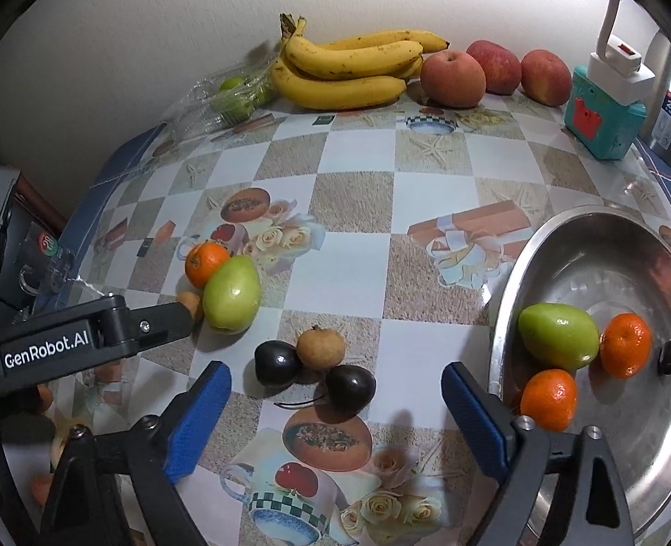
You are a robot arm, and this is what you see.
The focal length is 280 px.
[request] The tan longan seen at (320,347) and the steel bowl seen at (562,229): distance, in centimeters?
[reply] approx. 17 cm
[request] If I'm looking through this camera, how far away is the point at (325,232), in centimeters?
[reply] approx. 21 cm
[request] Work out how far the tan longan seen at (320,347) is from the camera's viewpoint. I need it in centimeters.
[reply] approx. 14 cm
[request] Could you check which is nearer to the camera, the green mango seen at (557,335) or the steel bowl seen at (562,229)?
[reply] the green mango
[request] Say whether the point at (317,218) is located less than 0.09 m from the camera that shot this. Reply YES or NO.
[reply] NO
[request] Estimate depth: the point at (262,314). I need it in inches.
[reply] approx. 7 in
